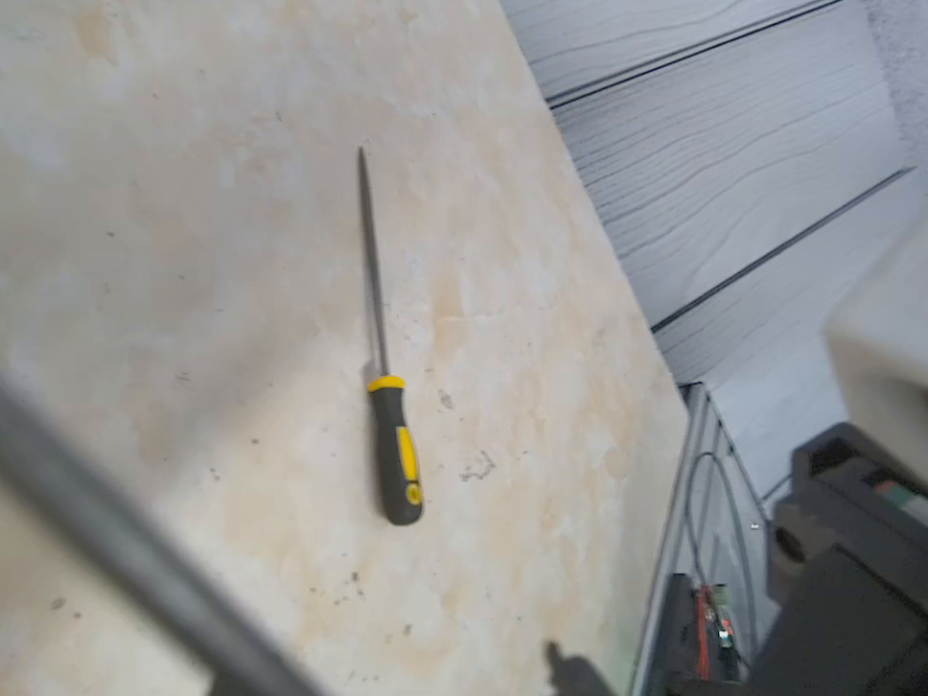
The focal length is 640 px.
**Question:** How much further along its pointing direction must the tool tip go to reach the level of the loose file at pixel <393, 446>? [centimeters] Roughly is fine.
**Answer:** 16

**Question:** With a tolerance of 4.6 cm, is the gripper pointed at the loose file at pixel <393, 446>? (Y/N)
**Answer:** N

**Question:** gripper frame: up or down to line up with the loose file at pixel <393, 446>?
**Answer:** down

